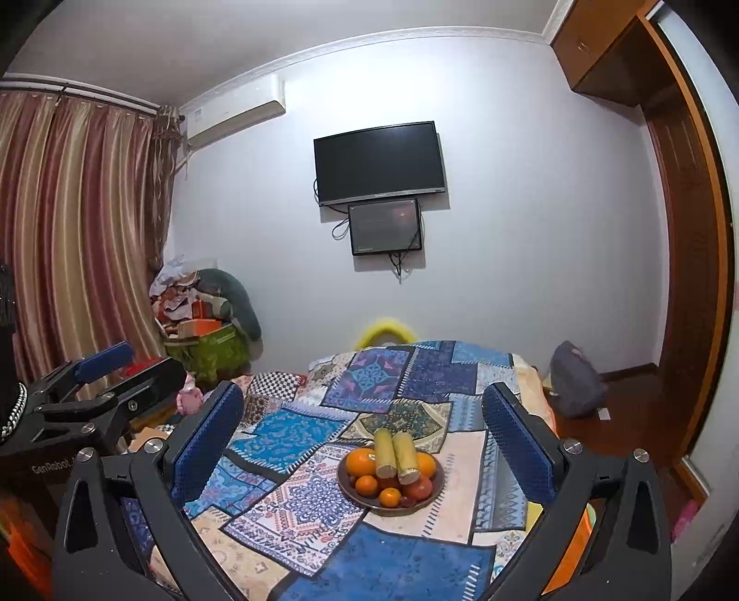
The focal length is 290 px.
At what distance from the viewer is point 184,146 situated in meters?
1.816

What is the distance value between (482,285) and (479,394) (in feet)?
3.308

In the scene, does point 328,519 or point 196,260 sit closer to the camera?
point 328,519

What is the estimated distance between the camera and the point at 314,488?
435mm

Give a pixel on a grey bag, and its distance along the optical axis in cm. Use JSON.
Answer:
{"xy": [575, 386], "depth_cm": 123.6}

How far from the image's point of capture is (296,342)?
1.871m

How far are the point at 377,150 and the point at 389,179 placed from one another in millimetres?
192

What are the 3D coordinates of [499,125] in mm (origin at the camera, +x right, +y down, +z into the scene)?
(834, -1087, 1314)

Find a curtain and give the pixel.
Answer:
(83, 231)

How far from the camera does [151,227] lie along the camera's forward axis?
1.697 metres

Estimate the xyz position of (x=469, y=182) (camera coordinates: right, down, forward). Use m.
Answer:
(0.616, -0.712, 1.440)

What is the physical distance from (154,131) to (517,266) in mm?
2848

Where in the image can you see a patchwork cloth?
(407, 564)

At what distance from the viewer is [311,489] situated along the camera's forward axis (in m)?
0.430

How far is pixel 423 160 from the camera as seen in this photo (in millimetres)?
1420

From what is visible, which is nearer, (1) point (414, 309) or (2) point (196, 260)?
(1) point (414, 309)

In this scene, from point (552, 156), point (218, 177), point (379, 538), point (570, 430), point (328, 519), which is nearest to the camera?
point (379, 538)

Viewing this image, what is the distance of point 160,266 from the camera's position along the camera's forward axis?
5.947 ft

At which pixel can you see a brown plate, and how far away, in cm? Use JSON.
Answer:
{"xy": [372, 502], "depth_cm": 38.4}

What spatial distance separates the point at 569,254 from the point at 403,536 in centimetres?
172.3

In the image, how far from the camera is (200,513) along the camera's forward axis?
0.327 m
